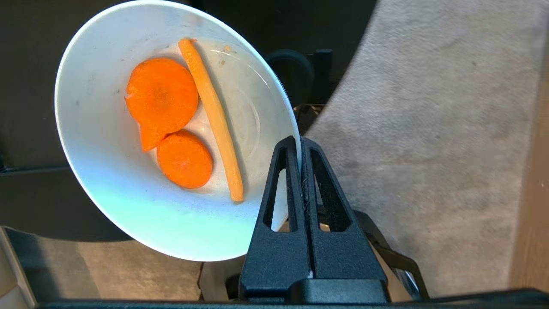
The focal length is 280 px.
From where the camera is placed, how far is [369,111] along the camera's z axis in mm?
729

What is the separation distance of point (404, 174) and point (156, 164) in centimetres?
73.9

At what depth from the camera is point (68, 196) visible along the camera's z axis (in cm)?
43.1

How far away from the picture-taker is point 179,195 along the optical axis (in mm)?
172

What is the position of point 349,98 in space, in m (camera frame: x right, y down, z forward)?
(0.192, -0.150, 0.727)

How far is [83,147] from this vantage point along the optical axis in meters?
0.145

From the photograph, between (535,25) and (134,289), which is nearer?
(535,25)

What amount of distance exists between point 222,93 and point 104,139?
70 millimetres

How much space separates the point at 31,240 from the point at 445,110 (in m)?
1.525

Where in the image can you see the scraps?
(171, 124)

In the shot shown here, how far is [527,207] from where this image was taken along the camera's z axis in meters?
0.747

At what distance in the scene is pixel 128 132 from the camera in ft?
0.529

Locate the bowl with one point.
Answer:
[107,202]

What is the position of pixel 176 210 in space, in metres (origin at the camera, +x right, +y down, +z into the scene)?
(-0.060, 0.033, 0.167)

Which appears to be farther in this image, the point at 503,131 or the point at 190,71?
the point at 503,131

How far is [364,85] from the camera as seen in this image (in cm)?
71.1

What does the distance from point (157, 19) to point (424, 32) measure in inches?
27.81

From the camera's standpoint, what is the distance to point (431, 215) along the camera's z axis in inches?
31.28
